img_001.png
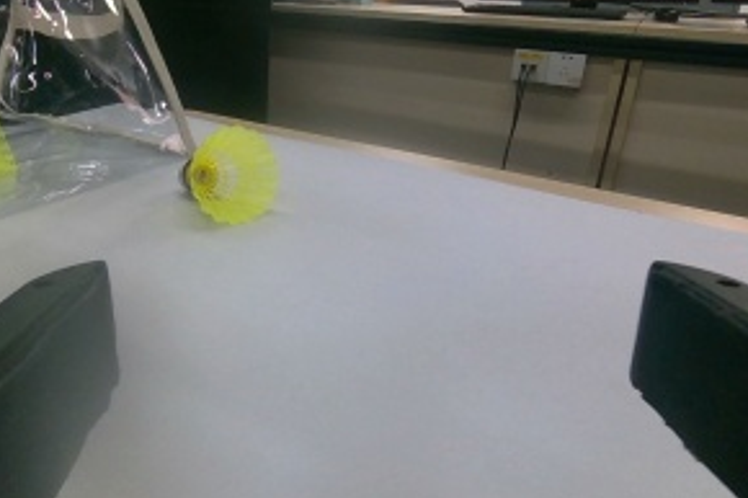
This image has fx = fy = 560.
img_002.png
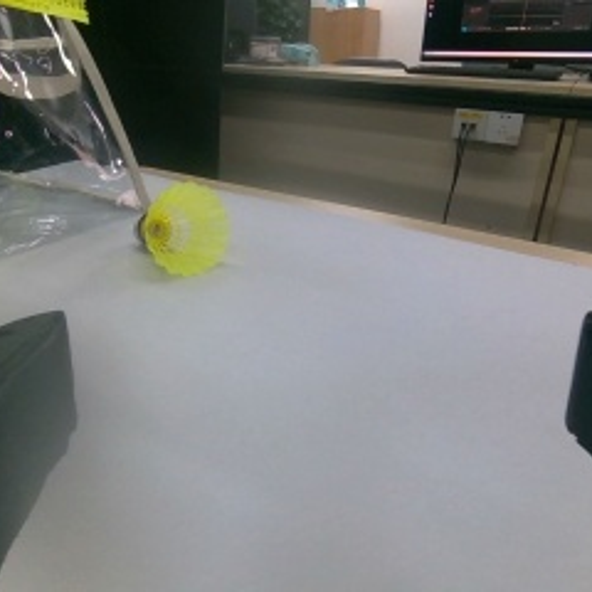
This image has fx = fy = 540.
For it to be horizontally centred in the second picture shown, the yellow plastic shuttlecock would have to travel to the right.
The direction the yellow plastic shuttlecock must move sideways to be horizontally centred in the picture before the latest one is right.
